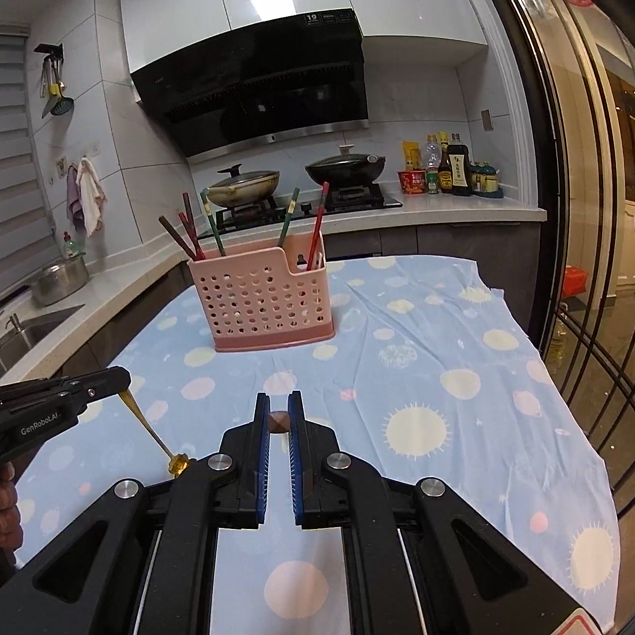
(1) The pink perforated utensil basket seen at 258,301 width?
Solution: 17.9 centimetres.
(2) For this image, determine the depth of the pink perforated utensil basket seen at 258,301.
Solution: 41.3 centimetres.
(3) What depth does the camera see the dark red chopstick seen at 326,188 at?
Solution: 39.9 centimetres.
